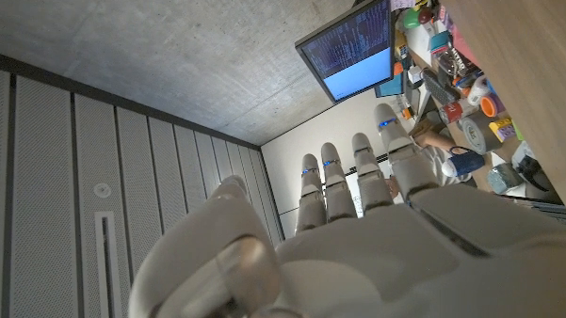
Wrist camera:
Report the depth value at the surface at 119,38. 108.4 centimetres.
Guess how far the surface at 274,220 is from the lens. 238.8 centimetres.
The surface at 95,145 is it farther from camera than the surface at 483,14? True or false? True.
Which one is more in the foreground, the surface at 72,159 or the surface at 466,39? The surface at 466,39.
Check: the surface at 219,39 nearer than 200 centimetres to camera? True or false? True.
